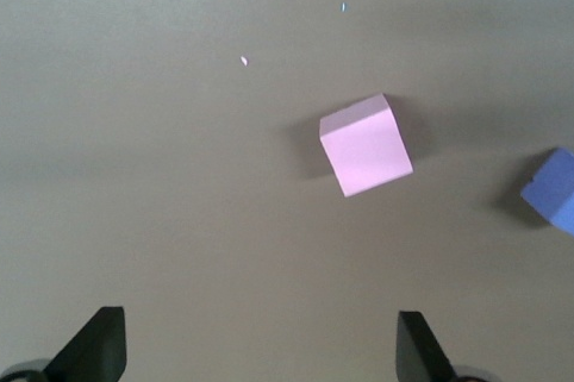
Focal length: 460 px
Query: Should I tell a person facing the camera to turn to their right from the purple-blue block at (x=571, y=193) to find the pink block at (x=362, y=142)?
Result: yes
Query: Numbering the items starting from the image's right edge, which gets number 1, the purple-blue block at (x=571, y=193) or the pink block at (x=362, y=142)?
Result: the purple-blue block
